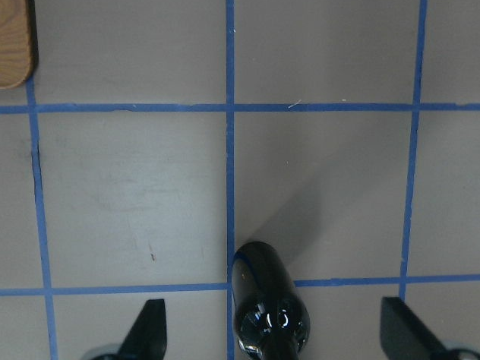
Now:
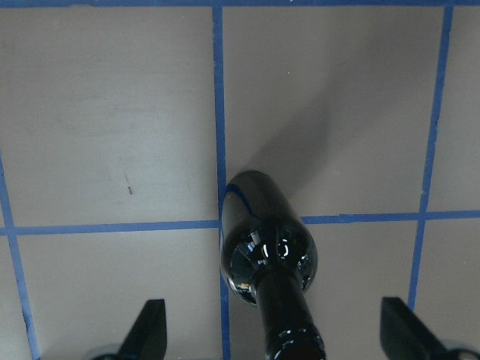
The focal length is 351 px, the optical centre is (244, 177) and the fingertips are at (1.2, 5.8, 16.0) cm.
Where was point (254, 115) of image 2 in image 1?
[258, 195]
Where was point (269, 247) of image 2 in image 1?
[271, 318]
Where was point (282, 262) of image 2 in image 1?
[282, 330]
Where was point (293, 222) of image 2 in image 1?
[291, 294]
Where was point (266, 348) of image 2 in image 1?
out of view
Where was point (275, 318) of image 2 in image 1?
out of view
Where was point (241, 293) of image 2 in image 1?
[249, 353]
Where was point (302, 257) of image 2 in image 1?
[298, 323]
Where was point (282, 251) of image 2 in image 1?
[282, 321]
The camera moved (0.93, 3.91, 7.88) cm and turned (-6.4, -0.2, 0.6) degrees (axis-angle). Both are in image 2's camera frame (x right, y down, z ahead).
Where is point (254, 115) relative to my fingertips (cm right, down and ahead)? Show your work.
In image 1: (258, 195)
Lens distortion: small
Corrected for the turn = (258, 195) rotated by (6.4, 0.2, -0.6) degrees = (259, 156)
Shift in y = 156 − 115 = 41 px
Pixels from centre = 156 − 177 = -21 px
Depth = (focal length × move down − pixels from centre × move ahead) ÷ shift = (351 × 3.91 − (-21) × 7.88) ÷ 41 = (1372.41 − (-165.48)) ÷ 41 = 1537.89 ÷ 41 = 37.5 cm
Right of the camera = (x − centre x) × depth ÷ focal length = (254 − 244) × 37.5 ÷ 351 = 1.1 cm
Down from the camera = (y − centre y) × depth ÷ focal length = (115 − 177) × 37.5 ÷ 351 = -6.6 cm
Offset = (right, down, depth) − fingertips = (1.1, -6.6, 37.5) − (1.2, 5.8, 16.0) = (-0.1, -12.4, 21.5) cm
Is that point where the fingertips would close? no
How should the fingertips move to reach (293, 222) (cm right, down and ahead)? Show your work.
In image 1: (291, 294)
Lens distortion: small
Corrected for the turn = (291, 294) rotated by (6.4, 0.2, -0.6) degrees = (292, 251)
Shift in y = 251 − 222 = 29 px
Pixels from centre = 251 − 177 = 74 px
Depth = (focal length × move down − pixels from centre × move ahead) ÷ shift = (351 × 3.91 − 74 × 7.88) ÷ 29 = (1372.41 − 583.12) ÷ 29 = 789.29 ÷ 29 = 27.2 cm
Right of the camera = (x − centre x) × depth ÷ focal length = (293 − 244) × 27.2 ÷ 351 = 3.8 cm
Down from the camera = (y − centre y) × depth ÷ focal length = (222 − 177) × 27.2 ÷ 351 = 3.5 cm
Offset = (right, down, depth) − fingertips = (3.8, 3.5, 27.2) − (1.2, 5.8, 16.0) = (2.6, -2.3, 11.2) cm
Is that point where the fingertips would close? no
